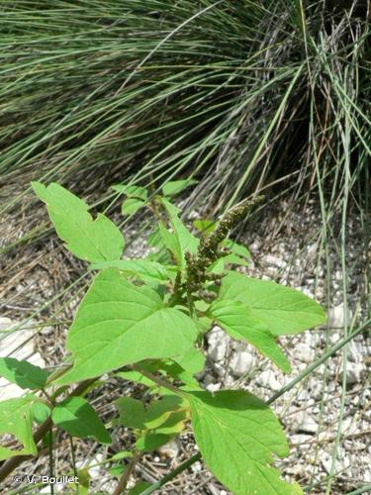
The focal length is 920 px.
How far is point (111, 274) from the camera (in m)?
0.379
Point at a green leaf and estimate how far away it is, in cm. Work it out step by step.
Position in the image: (124, 328)
Edges: (66, 343), (186, 315)
Size in pixels = √((186 - 66)² + (343 - 315)²) = 123 px
Real size ≈ 5.0 cm
Distance from the camera = focal length × real size / size in pixels = 920 × 5.0 / 123 = 37.4 cm
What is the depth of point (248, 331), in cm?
40.3
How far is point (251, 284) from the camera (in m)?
0.428
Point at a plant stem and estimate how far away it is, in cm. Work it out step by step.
Position in the image: (158, 380)
Edges: (132, 365), (185, 394)
Size in pixels = √((185 - 132)² + (394 - 365)²) = 60 px
Real size ≈ 2.7 cm
Distance from the camera = focal length × real size / size in pixels = 920 × 2.7 / 60 = 41.4 cm
